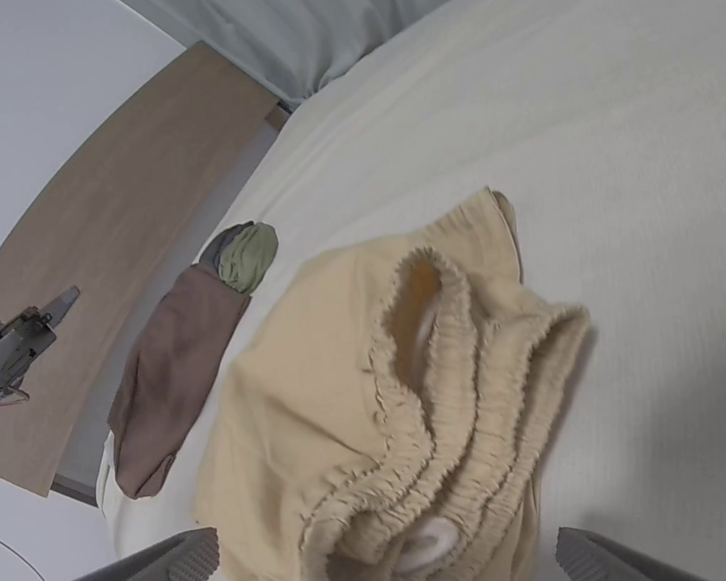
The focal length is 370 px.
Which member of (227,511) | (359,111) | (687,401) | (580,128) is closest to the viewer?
(687,401)

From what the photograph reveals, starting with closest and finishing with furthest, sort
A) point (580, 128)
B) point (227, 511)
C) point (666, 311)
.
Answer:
point (666, 311)
point (227, 511)
point (580, 128)

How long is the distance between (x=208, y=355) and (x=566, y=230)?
0.438 m

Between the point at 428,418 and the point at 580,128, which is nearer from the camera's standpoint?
the point at 428,418

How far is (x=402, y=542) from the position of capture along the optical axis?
10.9 cm

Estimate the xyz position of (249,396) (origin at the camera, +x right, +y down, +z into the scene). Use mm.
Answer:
(-77, 69, 233)

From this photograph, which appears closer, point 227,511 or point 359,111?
point 227,511

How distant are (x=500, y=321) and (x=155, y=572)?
145 mm

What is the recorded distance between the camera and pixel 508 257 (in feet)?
0.633

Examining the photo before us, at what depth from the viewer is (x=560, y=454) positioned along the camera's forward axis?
12.2 centimetres

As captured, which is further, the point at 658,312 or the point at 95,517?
the point at 95,517

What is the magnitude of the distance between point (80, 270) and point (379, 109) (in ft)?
2.755

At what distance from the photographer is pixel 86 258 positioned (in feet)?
2.808

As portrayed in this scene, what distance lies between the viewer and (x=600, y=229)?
0.165 metres

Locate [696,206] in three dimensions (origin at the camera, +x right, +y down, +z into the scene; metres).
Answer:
(0.151, -0.045, 0.130)

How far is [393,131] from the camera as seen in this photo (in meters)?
0.463

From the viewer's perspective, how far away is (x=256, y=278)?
50.9 cm

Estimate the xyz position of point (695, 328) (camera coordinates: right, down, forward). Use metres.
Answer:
(0.127, 0.010, 0.108)

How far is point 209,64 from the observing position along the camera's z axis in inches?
48.06

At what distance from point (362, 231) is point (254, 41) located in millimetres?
1272

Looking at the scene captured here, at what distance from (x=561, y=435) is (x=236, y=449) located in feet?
0.545

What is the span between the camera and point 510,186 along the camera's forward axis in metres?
0.234

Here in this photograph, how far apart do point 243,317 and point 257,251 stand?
0.100 m
